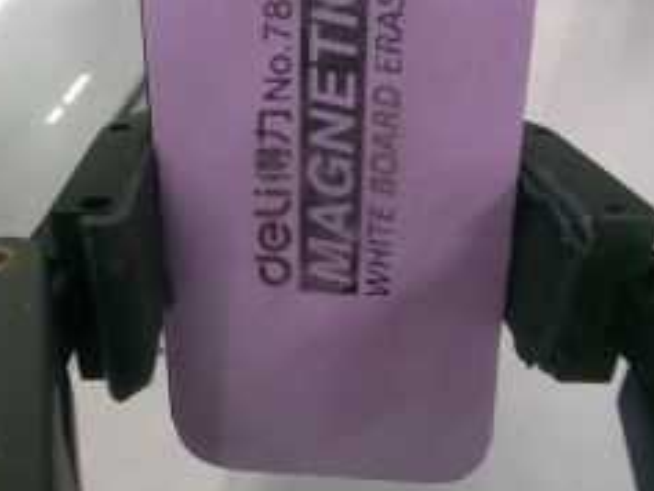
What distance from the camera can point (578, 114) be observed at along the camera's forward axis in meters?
0.22

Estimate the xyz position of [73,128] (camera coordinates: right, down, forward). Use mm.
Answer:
(-72, -33, 163)

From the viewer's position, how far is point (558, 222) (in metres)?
0.08

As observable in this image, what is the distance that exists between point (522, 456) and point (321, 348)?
10.5 centimetres

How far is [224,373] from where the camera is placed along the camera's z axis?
0.303 feet

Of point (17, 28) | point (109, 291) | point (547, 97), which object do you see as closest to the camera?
point (109, 291)

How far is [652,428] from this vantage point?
0.07m

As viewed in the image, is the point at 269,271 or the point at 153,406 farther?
the point at 153,406

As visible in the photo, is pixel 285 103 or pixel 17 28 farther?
pixel 17 28

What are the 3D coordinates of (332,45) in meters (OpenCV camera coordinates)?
(0.001, -0.027, 0.078)

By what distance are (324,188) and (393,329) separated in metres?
0.02

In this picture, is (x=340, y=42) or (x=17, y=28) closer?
(x=340, y=42)

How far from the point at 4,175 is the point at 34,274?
95 mm

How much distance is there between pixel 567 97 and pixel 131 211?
0.19m

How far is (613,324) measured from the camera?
0.08 m

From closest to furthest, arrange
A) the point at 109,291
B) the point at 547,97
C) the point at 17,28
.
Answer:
the point at 109,291, the point at 17,28, the point at 547,97

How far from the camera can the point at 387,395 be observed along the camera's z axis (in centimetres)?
9.3

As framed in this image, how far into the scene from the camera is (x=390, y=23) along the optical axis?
0.08m

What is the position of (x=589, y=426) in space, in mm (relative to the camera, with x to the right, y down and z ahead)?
(73, 50, 175)

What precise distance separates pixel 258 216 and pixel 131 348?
2.5 centimetres

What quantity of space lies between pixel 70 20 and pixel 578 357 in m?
0.15

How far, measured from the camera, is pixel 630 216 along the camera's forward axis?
0.08m

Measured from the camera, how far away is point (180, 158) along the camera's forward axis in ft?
0.28
